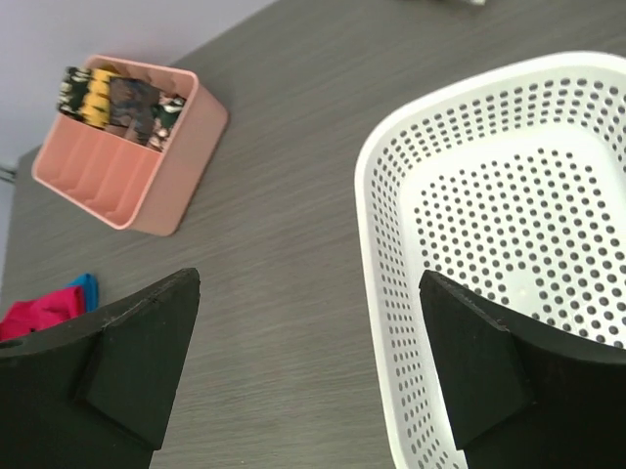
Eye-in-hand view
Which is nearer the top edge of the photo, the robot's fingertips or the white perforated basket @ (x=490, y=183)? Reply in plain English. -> The white perforated basket @ (x=490, y=183) is nearer the top of the photo than the robot's fingertips.
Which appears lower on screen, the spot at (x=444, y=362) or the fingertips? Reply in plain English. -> In the picture, the spot at (x=444, y=362) appears lower than the fingertips.
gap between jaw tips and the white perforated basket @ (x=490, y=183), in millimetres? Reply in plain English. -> 304 mm, roughly.
